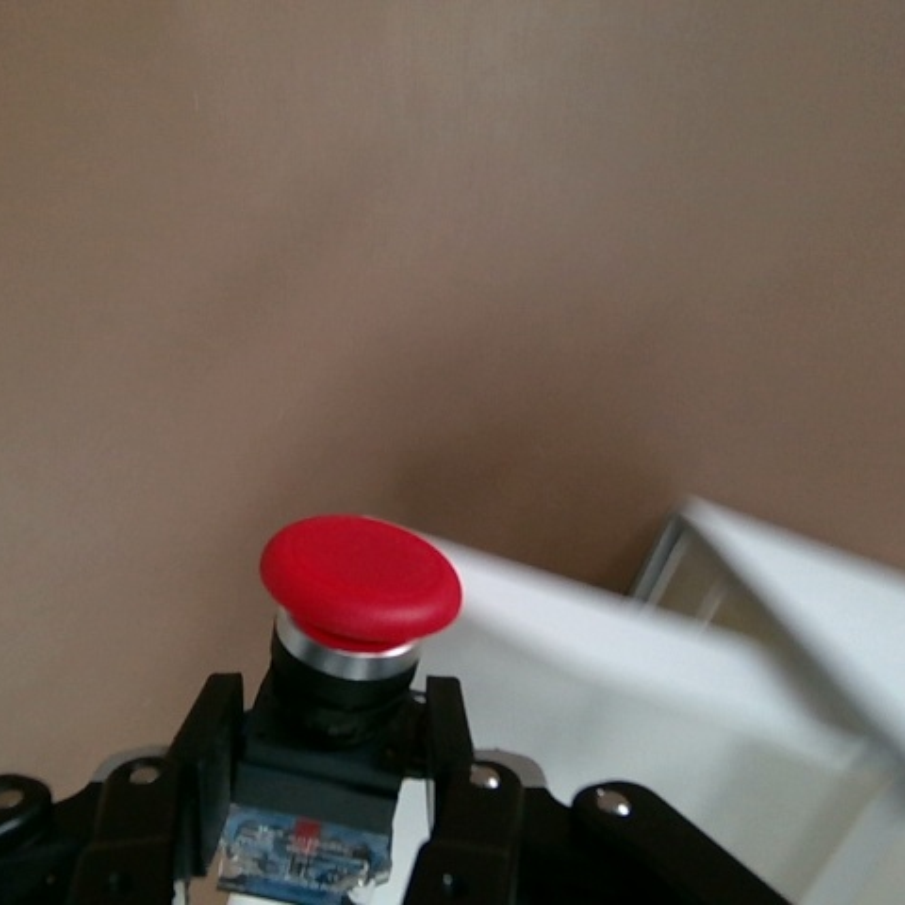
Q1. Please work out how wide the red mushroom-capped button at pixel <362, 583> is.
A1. Something like 3.8cm.

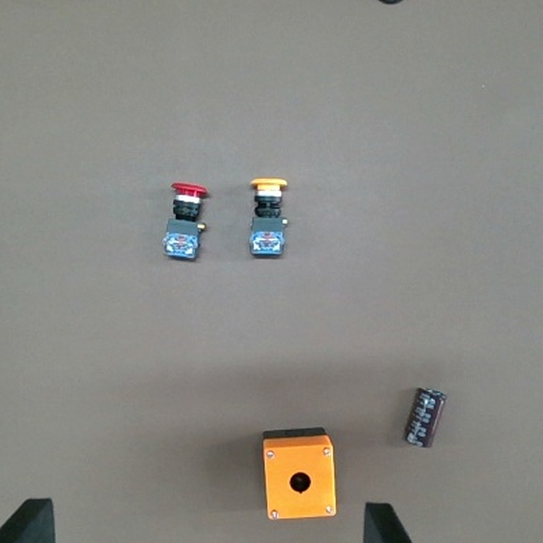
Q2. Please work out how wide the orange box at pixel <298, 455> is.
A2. Something like 7.3cm.

